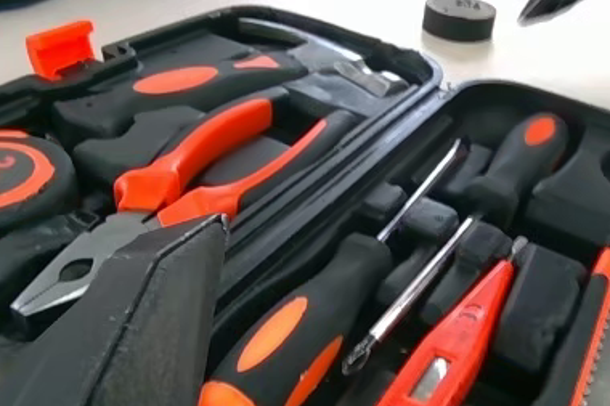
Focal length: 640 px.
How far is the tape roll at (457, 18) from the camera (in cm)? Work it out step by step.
True span ≈ 4.3 cm
Edges: (425, 15), (493, 23)
Span in pixels = sqrt((493 - 425)^2 + (23 - 15)^2) = 68 px
Depth = focal length * true span / span in pixels = 640 * 4.3 / 68 = 40.5 cm
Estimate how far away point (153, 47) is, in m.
0.32
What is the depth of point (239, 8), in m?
0.36
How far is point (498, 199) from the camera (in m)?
0.24
